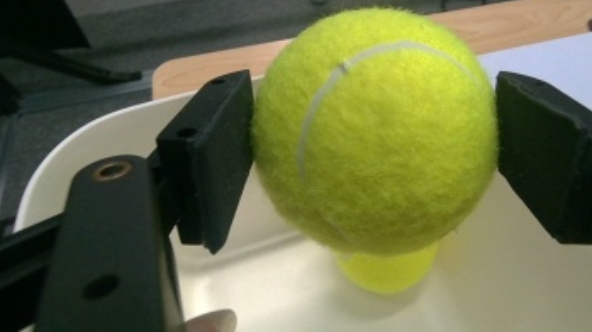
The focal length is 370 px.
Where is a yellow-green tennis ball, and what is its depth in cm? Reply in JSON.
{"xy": [375, 119], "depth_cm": 6.7}
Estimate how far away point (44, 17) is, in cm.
111.2
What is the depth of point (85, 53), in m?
1.29
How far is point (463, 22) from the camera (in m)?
0.47
